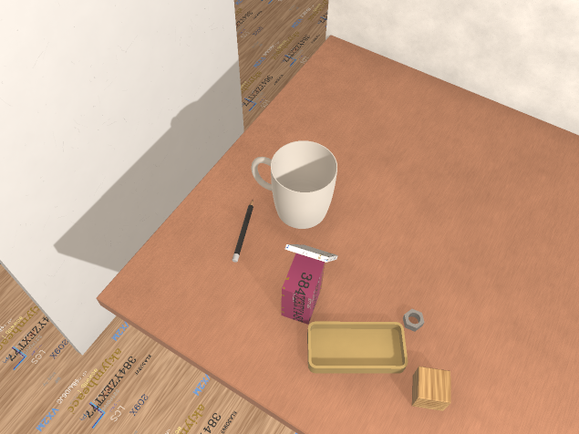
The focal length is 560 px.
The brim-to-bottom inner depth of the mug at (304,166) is 10 centimetres.
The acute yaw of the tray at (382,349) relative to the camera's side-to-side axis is 0°.
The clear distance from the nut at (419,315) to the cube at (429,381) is 6 centimetres.
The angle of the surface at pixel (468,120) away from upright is 90°.
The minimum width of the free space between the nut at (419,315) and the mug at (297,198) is 19 centimetres.
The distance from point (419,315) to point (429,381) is 11 centimetres.
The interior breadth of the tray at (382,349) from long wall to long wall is 6 centimetres.
